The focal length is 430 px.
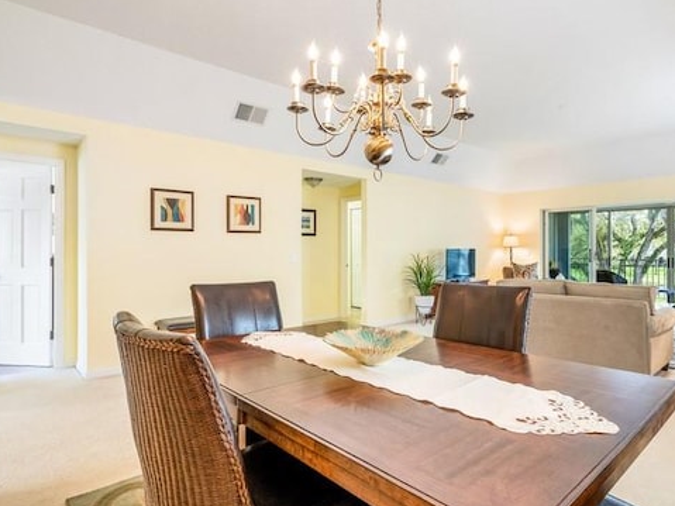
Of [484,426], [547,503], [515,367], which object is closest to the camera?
[547,503]

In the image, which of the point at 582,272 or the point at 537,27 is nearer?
the point at 537,27

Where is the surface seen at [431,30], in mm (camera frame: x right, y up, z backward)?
(724, 1690, -3222)

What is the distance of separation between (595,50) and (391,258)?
3.75m

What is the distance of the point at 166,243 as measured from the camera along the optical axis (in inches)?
174

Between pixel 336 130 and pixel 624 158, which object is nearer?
pixel 336 130

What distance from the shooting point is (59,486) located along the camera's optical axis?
222cm

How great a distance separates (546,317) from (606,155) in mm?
4351

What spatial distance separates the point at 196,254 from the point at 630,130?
238 inches

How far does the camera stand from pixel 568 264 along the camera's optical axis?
7.67 meters

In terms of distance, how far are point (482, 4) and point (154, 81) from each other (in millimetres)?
2742

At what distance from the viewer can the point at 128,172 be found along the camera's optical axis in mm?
4182

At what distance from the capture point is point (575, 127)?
19.0ft

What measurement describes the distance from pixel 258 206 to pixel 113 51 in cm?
203

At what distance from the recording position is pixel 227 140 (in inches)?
186

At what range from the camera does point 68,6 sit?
9.99 ft

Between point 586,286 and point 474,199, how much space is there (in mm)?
4300

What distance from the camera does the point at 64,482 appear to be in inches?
89.0

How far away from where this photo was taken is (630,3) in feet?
9.31

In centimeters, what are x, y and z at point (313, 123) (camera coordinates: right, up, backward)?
(-26, 147, -493)

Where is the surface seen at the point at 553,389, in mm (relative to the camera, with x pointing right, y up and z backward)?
(666, -421, -1293)

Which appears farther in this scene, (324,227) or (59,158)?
(324,227)

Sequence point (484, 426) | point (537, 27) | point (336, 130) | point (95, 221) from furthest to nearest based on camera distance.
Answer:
point (95, 221) > point (537, 27) > point (336, 130) > point (484, 426)
